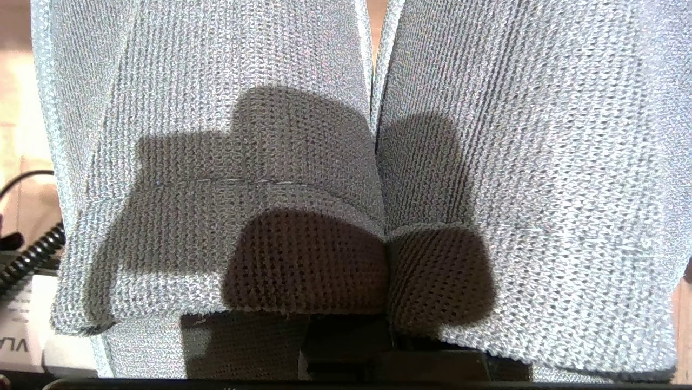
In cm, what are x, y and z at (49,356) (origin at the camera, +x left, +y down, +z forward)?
(29.2, 15.8, 33.8)

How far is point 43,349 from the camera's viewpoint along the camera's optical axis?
1.107 ft

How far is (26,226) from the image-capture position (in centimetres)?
57.2

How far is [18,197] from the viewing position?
573 mm

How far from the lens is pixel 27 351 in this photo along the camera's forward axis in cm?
33.6

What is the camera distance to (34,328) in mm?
337

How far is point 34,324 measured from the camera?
1.105 feet

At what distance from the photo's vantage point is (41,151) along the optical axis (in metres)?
0.577

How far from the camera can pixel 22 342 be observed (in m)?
0.336

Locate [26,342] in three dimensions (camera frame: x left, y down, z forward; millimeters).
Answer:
(312, 143, 336)

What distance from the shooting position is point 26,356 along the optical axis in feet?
1.104
